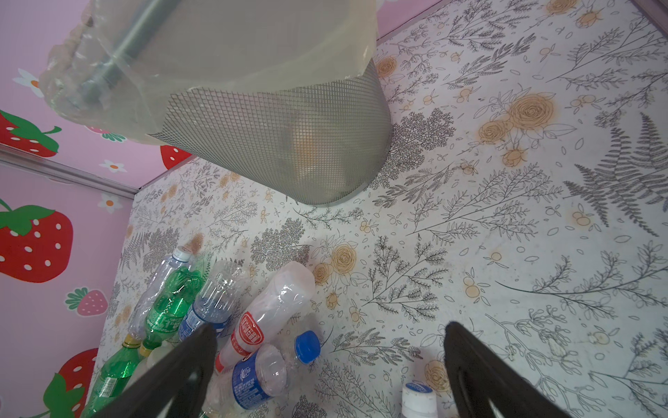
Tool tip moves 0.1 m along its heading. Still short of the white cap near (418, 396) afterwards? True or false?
false
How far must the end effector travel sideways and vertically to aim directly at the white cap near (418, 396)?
0.081 m right, then 0.152 m down
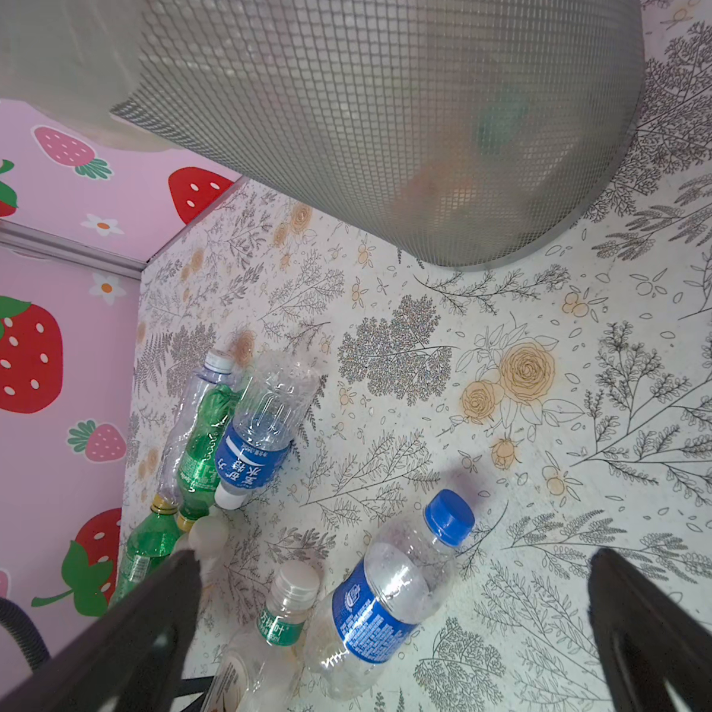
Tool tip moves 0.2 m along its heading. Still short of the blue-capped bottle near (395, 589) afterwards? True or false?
false
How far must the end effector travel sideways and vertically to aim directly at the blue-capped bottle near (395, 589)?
0.003 m right, then 0.162 m down
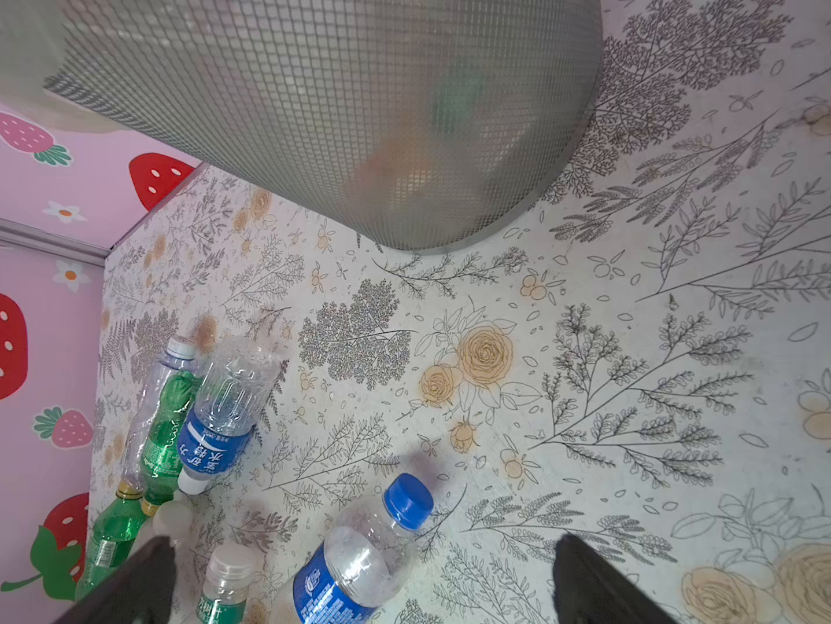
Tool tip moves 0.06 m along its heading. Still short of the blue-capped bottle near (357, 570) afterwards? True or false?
true
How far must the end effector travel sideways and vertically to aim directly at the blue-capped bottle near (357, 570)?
0.003 m left, then 0.155 m down
